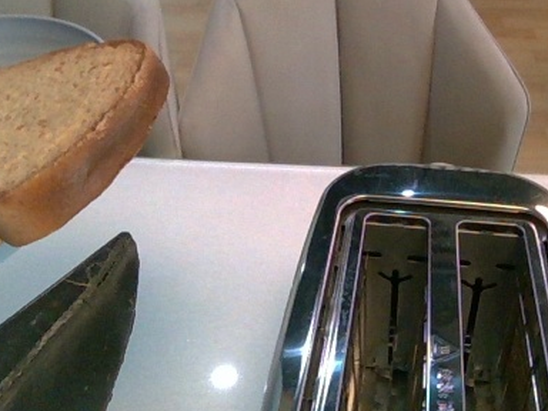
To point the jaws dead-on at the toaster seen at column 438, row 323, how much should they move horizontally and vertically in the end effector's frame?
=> Pointing the fingers straight at the toaster seen at column 438, row 323 calls for a shift of 46 mm to the right and 143 mm down.
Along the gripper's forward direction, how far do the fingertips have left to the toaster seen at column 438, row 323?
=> The along-axis distance from the fingertips to the toaster seen at column 438, row 323 works out to 110 mm.
